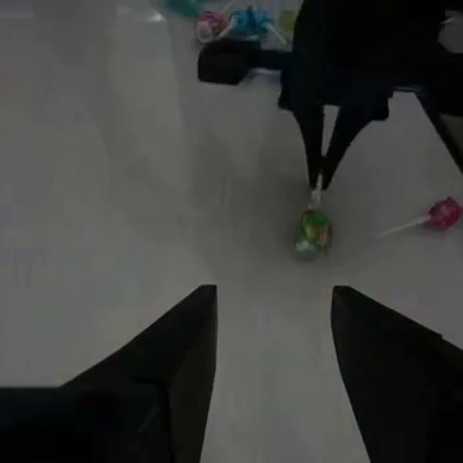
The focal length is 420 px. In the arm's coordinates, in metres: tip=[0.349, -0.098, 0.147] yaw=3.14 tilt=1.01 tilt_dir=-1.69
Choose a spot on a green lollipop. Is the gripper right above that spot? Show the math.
Green lollipop: at (313, 230)
Where the gripper would land: (215, 430)
Offset right in the image ≈ 0.059 m
Offset up in the image ≈ 0.121 m
Image right, in the arm's axes = (cos(yaw), sin(yaw)) = (cos(3.14), sin(3.14)) = (-1.000, 0.002)
Image up, in the arm's axes = (-sin(yaw), cos(yaw)) = (-0.002, -1.000)
Move = offset right · image right + offset up · image up = 0.059 · (-1.000, 0.002) + 0.121 · (-0.002, -1.000) = (-0.059, -0.121) m
Goal = tip + move = (0.349, -0.098) + (-0.059, -0.121) = (0.290, -0.219) m
Distance to move = √((-0.059)² + (-0.121)²) = 0.135 m
Lined up (within 0.02 m)? 0.135 ≥ 0.02, so no
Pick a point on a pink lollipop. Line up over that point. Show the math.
Pink lollipop: at (443, 214)
Where the gripper would land: (215, 430)
Offset right in the image ≈ 0.169 m
Offset up in the image ≈ 0.155 m
Image right, in the arm's axes = (cos(yaw), sin(yaw)) = (cos(3.14), sin(3.14)) = (-1.000, 0.002)
Image up, in the arm's axes = (-sin(yaw), cos(yaw)) = (-0.002, -1.000)
Move = offset right · image right + offset up · image up = 0.169 · (-1.000, 0.002) + 0.155 · (-0.002, -1.000) = (-0.169, -0.155) m
Goal = tip + move = (0.349, -0.098) + (-0.169, -0.155) = (0.180, -0.253) m
Distance to move = √((-0.169)² + (-0.155)²) = 0.229 m
Lined up before moving (within 0.02 m)? 0.229 ≥ 0.02, so no
